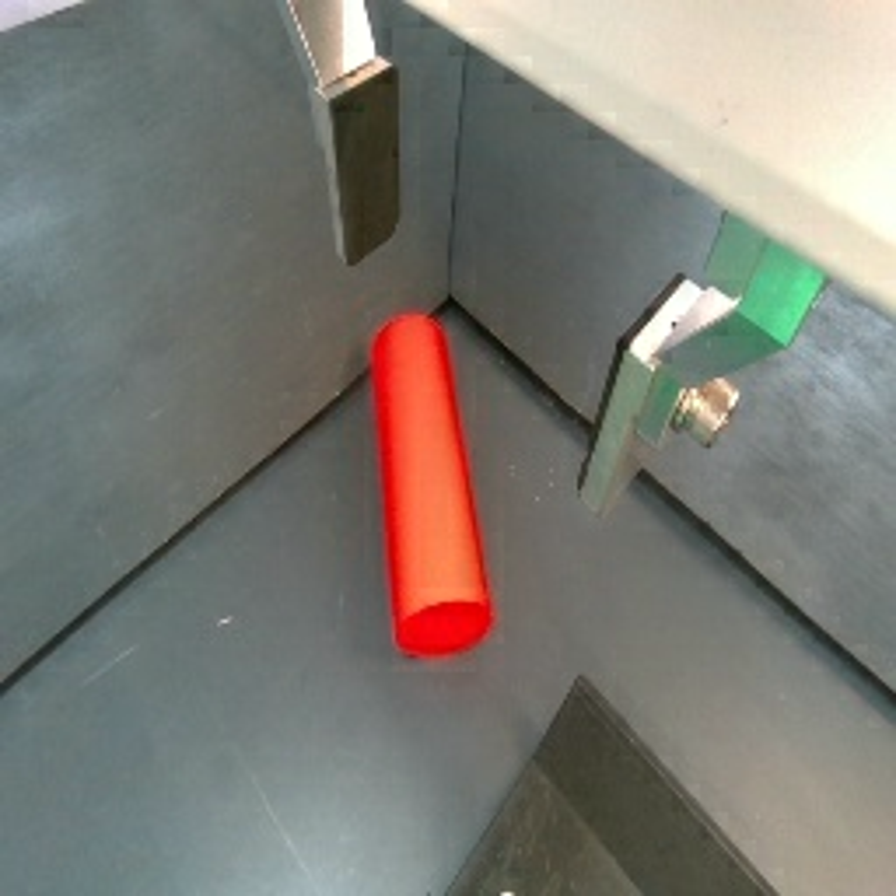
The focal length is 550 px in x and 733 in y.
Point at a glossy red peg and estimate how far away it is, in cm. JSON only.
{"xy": [432, 495], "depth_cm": 28.4}
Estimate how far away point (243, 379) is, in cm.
33.5
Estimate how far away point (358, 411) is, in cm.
37.2
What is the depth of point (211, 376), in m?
0.33
